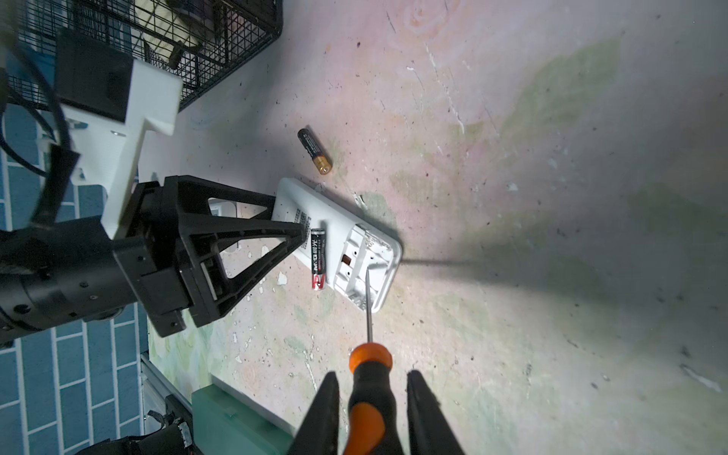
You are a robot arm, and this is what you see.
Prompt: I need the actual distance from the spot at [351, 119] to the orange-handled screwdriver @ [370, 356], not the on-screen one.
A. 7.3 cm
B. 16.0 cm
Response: B

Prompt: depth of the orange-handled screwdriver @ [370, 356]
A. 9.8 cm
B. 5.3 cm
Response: A

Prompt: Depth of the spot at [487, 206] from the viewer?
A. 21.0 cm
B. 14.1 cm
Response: B

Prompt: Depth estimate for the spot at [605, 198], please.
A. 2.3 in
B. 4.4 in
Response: B

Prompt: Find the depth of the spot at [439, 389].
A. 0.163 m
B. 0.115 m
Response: A

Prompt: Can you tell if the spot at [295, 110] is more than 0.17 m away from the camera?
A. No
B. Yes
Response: B

